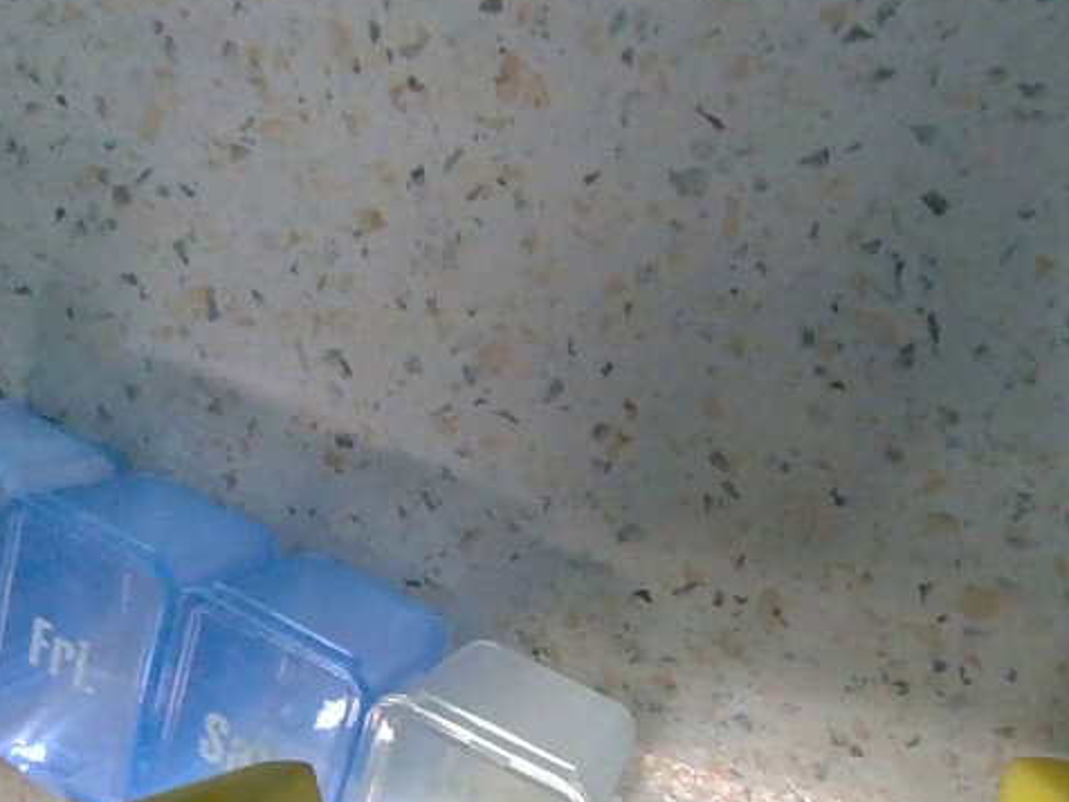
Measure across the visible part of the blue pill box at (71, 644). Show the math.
Actual size ≈ 4.3 cm
Edges: (4, 755), (171, 480)
Apparent size = √((171 − 4)² + (755 − 480)²) = 322 px
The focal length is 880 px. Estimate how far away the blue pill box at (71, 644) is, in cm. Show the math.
Distance from the camera = focal length × actual size / apparent size = 880 × 4.3 / 322 = 11.8 cm
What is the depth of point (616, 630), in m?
0.115
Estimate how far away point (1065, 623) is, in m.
0.099
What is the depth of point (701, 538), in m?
0.109
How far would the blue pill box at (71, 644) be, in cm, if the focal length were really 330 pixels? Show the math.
Distance from the camera = focal length × actual size / apparent size = 330 × 4.3 / 322 = 4.4 cm
